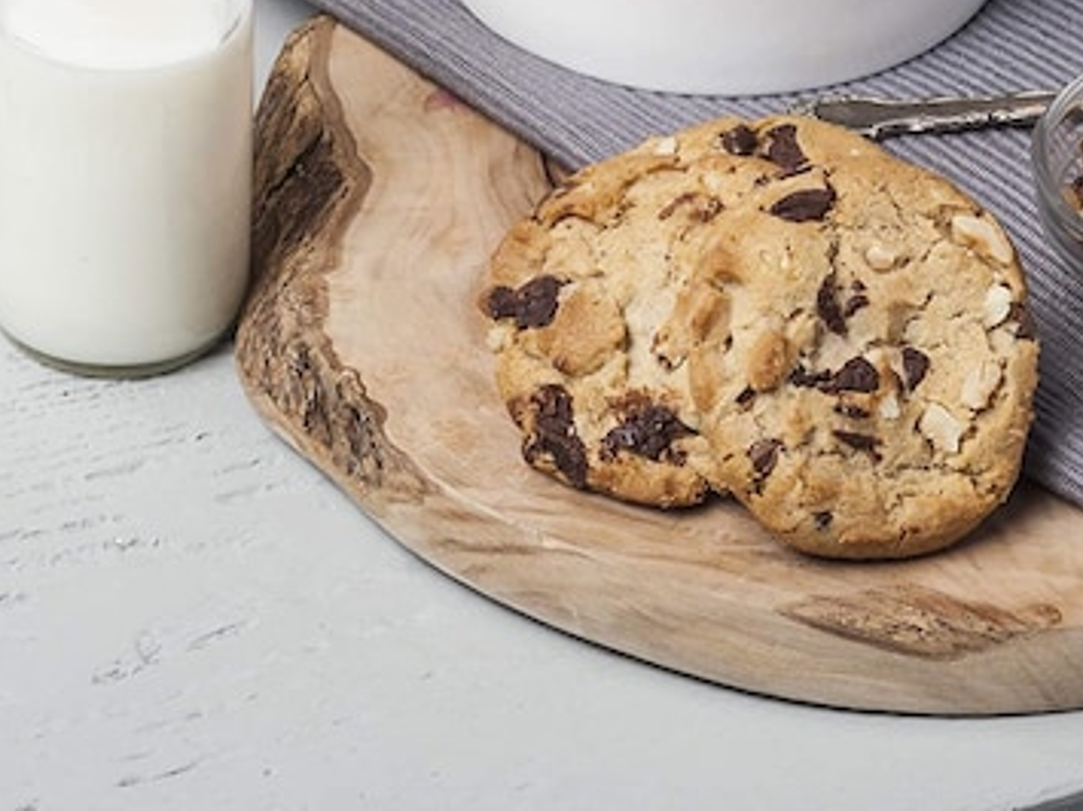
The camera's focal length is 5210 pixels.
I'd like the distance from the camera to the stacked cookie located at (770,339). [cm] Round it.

88 centimetres

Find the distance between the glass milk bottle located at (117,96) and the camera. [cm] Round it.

91 centimetres

